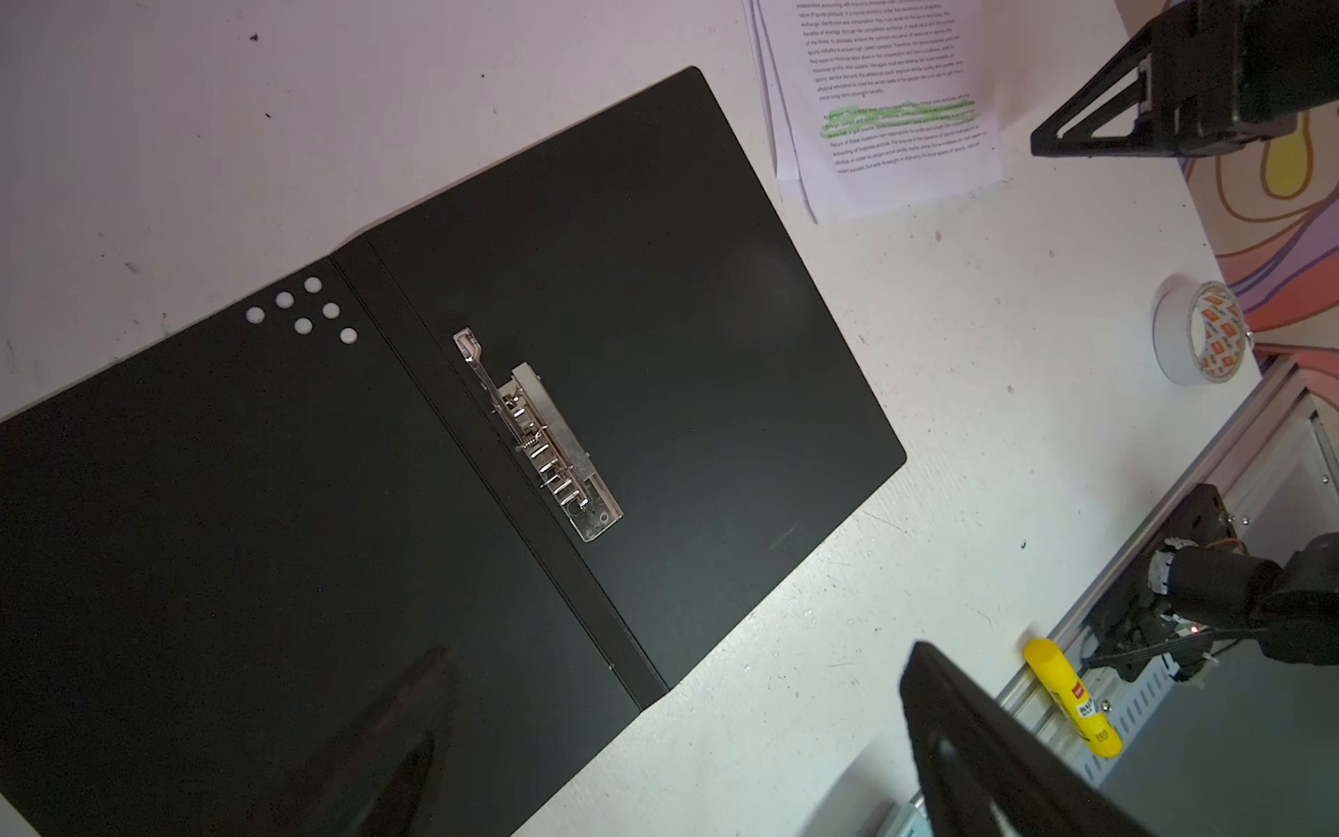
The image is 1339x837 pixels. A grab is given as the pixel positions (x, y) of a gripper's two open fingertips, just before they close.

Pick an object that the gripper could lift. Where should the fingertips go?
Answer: [[497, 458], [574, 402]]

